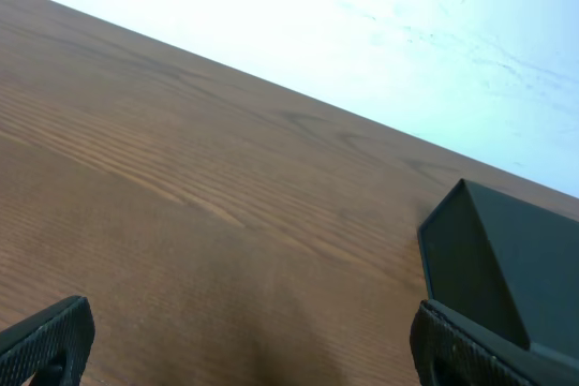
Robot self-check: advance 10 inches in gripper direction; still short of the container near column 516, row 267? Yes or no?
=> no
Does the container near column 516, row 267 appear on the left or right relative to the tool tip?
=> right
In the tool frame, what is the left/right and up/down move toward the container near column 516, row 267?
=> right by 7.9 inches / down by 3.6 inches
